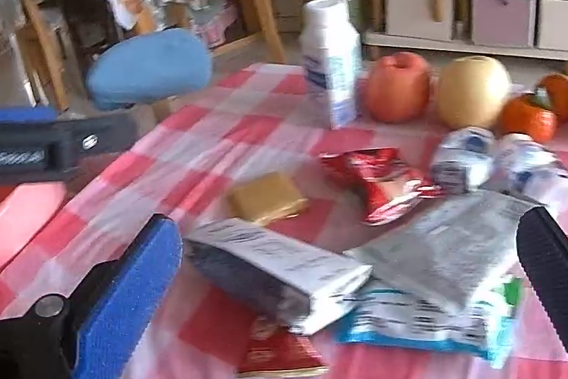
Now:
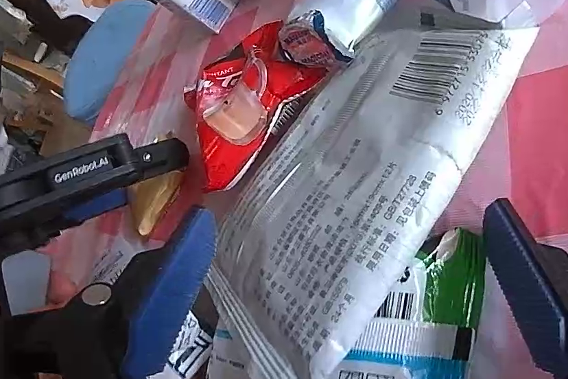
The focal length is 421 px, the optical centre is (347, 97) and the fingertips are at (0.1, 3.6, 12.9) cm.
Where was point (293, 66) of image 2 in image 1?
[433, 181]
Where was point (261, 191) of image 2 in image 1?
[420, 230]
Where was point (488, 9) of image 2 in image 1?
[542, 198]
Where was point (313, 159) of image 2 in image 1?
[457, 226]
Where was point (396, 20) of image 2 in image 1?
[489, 186]
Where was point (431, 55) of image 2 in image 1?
[515, 206]
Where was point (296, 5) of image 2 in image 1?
[448, 153]
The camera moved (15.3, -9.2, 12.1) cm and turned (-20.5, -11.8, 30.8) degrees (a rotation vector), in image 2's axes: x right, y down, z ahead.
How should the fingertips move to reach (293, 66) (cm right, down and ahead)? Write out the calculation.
Match in image 1: (433, 181)
Lens distortion: small
Corrected for the turn = (433, 181) rotated by (20.5, 11.8, -30.8) degrees = (520, -50)
Shift in x = 520 - 293 = 227 px
Pixels from centre = 520 - 347 = 173 px
Depth = (focal length · move right - pixels from centre · move ahead) / shift = (421 · 15.3 - 173 · 12.1) / 227 = (6441.3 - 2093.3) / 227 = 4348 / 227 = 19.2 cm
Right of the camera = (x - centre x) · depth / focal length = (293 - 347) · 19.2 / 421 = -2.5 cm
Down from the camera = (y - centre y) · depth / focal length = (66 - 97) · 19.2 / 421 = -1.4 cm
Offset = (right, down, depth) - fingertips = (-2.5, -1.4, 19.2) - (0.1, 3.6, 12.9) = (-2.6, -5.0, 6.3) cm
Would closing now pinch that exact spot? no
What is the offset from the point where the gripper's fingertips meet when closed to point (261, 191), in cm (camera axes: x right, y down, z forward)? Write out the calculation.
Match in image 1: (420, 230)
Lens distortion: small
Corrected for the turn = (420, 230) rotated by (20.5, 11.8, -30.8) degrees = (528, 4)
Shift in x = 528 - 261 = 267 px
Pixels from centre = 528 - 347 = 181 px
Depth = (focal length · move right - pixels from centre · move ahead) / shift = (421 · 15.3 - 181 · 12.1) / 267 = (6441.3 - 2190.1) / 267 = 4251.2 / 267 = 15.9 cm
Right of the camera ≈ -3.4 cm
Down from the camera ≈ 3.7 cm
Offset = (right, down, depth) - fingertips = (-3.4, 3.7, 15.9) - (0.1, 3.6, 12.9) = (-3.5, 0.1, 3.0) cm
Would closing now pinch that exact spot? no
